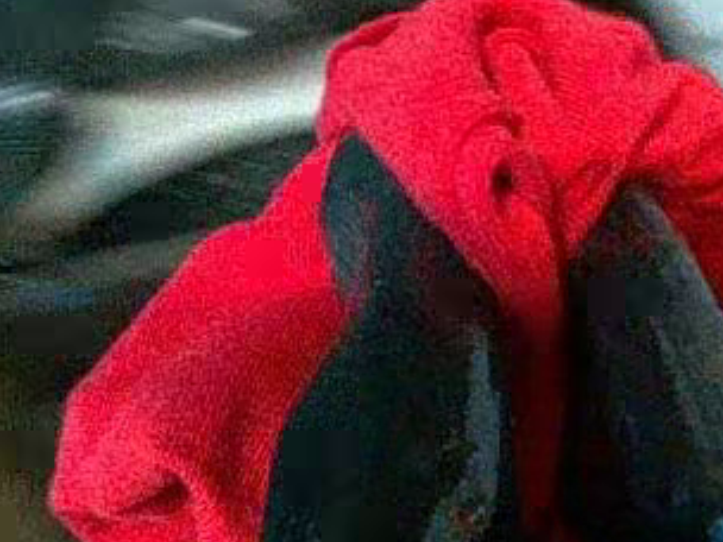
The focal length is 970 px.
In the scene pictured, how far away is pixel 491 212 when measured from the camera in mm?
75

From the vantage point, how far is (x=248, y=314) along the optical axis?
0.097m

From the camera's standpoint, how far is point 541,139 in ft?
0.273

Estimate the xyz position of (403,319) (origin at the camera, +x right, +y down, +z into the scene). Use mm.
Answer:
(3, 3, 69)

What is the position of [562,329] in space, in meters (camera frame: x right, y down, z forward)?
(0.016, 0.004, 0.075)

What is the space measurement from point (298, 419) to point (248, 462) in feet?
0.066

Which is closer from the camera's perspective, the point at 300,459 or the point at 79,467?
the point at 300,459

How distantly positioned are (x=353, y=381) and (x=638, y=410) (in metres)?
0.019

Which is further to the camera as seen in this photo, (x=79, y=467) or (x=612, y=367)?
(x=79, y=467)

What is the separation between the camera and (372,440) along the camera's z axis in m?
0.064

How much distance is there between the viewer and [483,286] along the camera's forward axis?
0.073 metres

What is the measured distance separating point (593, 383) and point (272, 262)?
40 mm

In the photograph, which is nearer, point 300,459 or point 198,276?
point 300,459

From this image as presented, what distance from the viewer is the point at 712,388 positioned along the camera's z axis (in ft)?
0.211

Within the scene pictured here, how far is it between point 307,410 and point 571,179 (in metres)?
0.031

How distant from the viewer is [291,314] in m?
0.096

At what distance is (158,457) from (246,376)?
0.034 feet

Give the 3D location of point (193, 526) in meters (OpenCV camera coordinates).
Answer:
(-0.016, 0.024, 0.097)

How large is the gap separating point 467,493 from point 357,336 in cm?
1.5

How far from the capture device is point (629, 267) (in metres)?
0.074

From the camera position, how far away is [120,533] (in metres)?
0.103
